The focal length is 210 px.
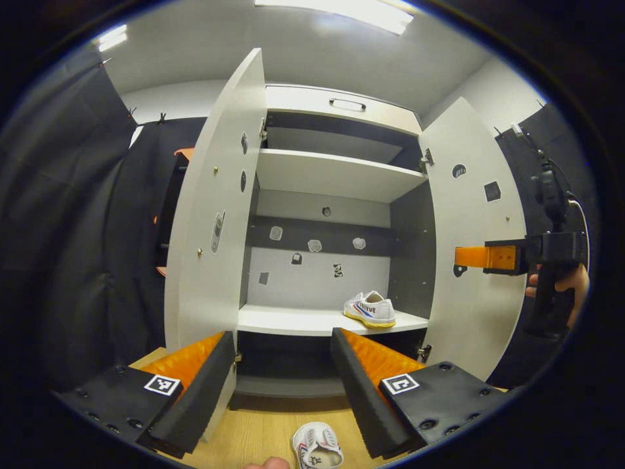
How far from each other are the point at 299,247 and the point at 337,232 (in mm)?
136

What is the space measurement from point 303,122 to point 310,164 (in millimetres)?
175

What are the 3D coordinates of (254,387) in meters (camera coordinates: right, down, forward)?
(-0.128, 0.443, 0.380)

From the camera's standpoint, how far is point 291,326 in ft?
1.237

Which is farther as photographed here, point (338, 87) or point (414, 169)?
point (338, 87)

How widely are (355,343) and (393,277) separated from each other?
58.4 centimetres

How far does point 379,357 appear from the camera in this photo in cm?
9.7

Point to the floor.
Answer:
[263, 430]

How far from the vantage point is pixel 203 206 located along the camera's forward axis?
157 mm

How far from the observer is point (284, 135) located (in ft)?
1.949

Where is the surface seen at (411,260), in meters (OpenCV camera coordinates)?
(0.293, 0.084, 0.557)

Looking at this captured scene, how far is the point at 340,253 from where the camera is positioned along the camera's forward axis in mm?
660

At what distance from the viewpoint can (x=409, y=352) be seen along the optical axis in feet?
1.482

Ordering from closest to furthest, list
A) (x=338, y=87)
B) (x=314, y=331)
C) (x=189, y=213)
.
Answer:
(x=189, y=213) < (x=314, y=331) < (x=338, y=87)

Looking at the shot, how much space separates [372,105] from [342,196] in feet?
1.251

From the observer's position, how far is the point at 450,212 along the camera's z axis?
1.306 ft

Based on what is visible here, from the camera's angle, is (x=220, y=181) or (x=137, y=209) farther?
(x=137, y=209)

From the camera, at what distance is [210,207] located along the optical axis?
6.92 inches
